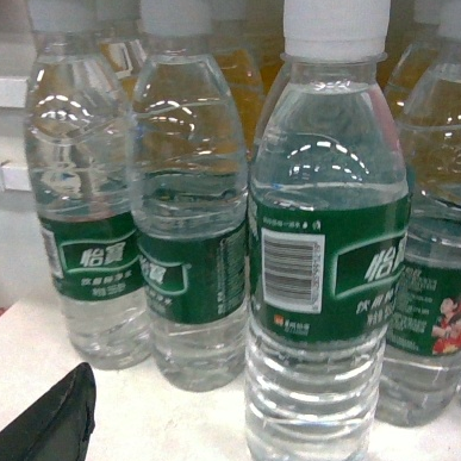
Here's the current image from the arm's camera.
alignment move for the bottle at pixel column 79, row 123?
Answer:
Translate 9.9 centimetres left and 1.2 centimetres up.
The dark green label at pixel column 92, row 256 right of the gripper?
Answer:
No
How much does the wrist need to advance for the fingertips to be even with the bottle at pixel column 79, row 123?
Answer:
Something like 17.5 centimetres.
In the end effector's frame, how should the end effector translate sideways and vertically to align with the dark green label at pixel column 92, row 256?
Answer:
Shift 10.0 centimetres left and 6.1 centimetres down.
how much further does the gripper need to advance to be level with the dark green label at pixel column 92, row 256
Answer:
Approximately 16.2 centimetres.
